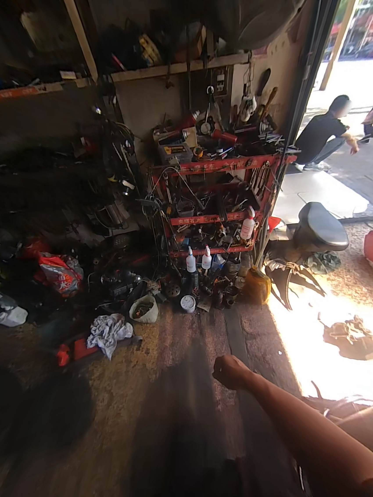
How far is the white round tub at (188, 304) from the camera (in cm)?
142.1
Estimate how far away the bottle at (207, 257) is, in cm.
135.6
